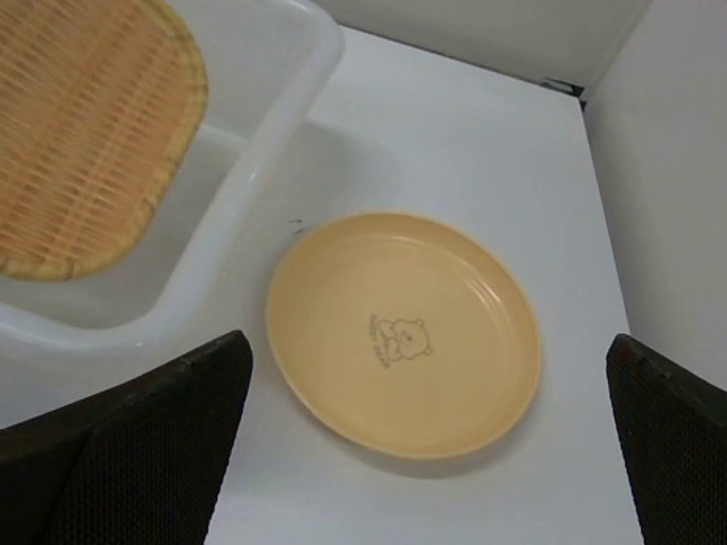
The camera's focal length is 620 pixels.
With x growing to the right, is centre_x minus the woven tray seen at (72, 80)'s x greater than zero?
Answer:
Yes.
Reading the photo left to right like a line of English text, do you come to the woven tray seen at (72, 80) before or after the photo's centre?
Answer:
Before.
